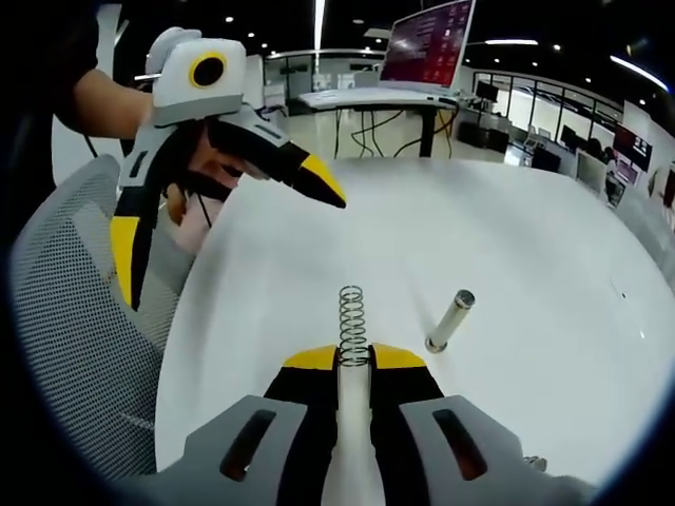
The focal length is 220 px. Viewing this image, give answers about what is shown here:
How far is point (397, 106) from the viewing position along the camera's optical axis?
0.310 meters

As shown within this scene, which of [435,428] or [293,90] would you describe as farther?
[293,90]

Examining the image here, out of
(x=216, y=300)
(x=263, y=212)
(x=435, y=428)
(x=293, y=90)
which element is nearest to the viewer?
(x=435, y=428)

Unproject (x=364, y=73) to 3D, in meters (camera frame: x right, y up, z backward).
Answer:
(0.430, 4.213, -4.152)

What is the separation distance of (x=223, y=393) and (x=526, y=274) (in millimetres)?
308

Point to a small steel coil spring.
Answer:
[350,310]

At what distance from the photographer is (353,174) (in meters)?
0.388

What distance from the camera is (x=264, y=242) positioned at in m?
0.241

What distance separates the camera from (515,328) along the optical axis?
145 mm

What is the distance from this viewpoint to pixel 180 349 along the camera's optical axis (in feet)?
0.439

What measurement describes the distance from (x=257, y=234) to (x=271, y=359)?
15.8cm

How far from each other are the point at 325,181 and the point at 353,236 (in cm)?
9.2

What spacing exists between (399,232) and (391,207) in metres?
0.058

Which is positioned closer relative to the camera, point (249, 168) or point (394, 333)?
point (394, 333)

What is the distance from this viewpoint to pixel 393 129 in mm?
3497

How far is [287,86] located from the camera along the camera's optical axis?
170.28 inches

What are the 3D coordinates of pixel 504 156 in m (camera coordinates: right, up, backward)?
(3.304, 1.926, -3.526)

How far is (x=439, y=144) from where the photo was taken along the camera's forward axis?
11.646 ft
